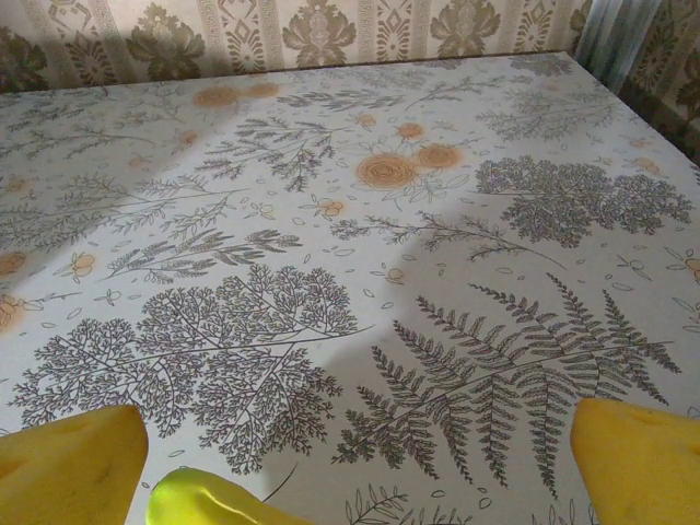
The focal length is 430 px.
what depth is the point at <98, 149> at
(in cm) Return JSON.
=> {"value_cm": 32.0}
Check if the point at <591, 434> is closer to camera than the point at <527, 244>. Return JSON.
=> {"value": true}
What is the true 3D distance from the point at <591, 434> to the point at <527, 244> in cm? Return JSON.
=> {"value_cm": 17.1}
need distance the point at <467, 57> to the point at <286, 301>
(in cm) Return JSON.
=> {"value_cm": 35.0}
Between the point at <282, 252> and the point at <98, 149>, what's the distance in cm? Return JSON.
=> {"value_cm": 18.8}
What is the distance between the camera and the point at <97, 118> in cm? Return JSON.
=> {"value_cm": 35.0}
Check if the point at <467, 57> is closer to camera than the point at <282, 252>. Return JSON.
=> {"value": false}
